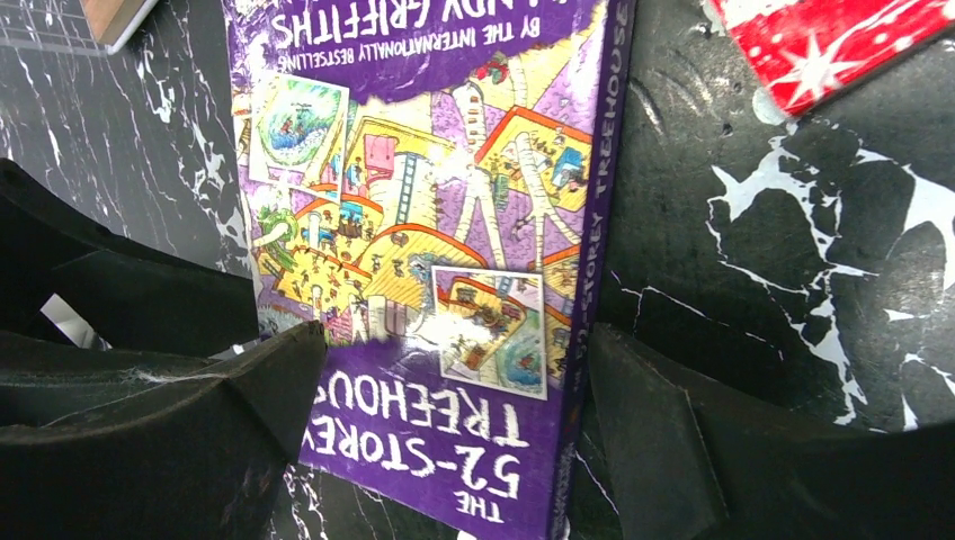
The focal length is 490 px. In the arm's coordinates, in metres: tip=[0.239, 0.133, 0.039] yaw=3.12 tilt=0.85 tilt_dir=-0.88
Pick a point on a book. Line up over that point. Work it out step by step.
Book: pixel (429, 111)
Spot straight below the gripper: (459, 329)
Offset right in the picture ≈ -0.010 m
Offset up in the picture ≈ 0.065 m
Picture right, in the arm's axes = (cos(yaw), sin(yaw)) = (cos(3.12), sin(3.12)) = (-1.000, 0.022)
Picture up, in the arm's axes = (-sin(yaw), cos(yaw)) = (-0.022, -1.000)
Move = offset right · picture right + offset up · picture up = -0.010 · (-1.000, 0.022) + 0.065 · (-0.022, -1.000) = (0.009, -0.065) m
New position = tip + move = (0.239, 0.133) + (0.009, -0.065) = (0.248, 0.068) m
Length of the move = √(0.009² + (-0.065)²) = 0.066 m
Already lined up (within 0.02 m)? 0.066 ≥ 0.02, so no
